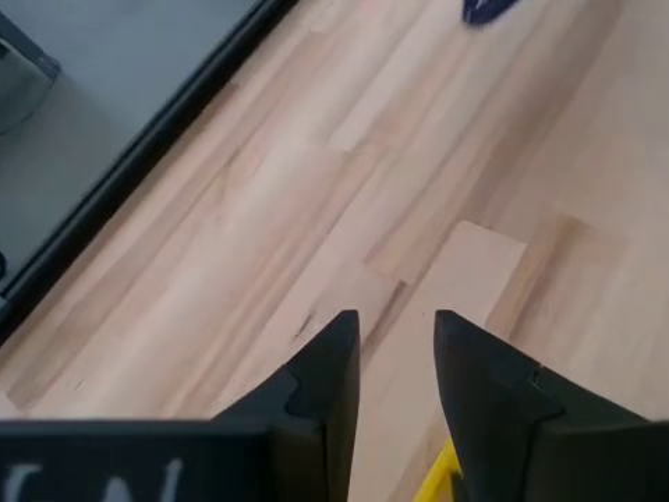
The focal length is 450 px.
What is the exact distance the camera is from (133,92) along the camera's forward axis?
2.031 metres

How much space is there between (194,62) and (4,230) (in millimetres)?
1022

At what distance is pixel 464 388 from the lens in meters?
0.083

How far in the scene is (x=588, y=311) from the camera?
0.221 metres

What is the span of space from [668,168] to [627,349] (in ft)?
0.363

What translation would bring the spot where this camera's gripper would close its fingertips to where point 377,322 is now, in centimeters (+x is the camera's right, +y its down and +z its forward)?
(0.8, 2.1, 14.7)

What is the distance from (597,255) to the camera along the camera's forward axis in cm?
23.2

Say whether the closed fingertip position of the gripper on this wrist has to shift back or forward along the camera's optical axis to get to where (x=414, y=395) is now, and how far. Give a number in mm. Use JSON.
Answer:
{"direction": "forward", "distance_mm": 121}

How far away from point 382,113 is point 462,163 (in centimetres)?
7.7

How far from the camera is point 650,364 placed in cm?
20.1

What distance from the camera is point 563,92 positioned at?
0.944 feet

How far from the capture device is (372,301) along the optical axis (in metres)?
0.262

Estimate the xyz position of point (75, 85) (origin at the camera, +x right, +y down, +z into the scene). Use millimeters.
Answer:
(-1222, -783, 2197)

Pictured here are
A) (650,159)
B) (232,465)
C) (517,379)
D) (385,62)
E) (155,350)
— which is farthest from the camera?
(385,62)

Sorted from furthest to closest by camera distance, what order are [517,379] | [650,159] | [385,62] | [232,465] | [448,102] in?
[385,62]
[448,102]
[650,159]
[517,379]
[232,465]

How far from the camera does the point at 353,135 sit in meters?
0.328

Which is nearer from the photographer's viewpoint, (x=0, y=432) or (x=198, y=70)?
(x=0, y=432)

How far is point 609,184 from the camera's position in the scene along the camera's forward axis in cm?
24.8

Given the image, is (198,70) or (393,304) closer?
(393,304)

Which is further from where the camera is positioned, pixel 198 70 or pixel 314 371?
pixel 198 70

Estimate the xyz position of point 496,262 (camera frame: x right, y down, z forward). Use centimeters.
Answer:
(9.1, 0.7, 24.9)

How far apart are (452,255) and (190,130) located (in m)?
0.254

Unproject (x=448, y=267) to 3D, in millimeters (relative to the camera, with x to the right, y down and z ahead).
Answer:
(66, 9, 257)

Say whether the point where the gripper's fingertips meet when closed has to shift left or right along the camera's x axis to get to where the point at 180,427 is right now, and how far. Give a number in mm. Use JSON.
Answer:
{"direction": "left", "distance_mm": 28}

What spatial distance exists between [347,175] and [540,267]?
5.53 inches

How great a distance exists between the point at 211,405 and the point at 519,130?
0.836 feet

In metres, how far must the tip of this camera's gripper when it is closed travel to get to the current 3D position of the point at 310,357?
0.036
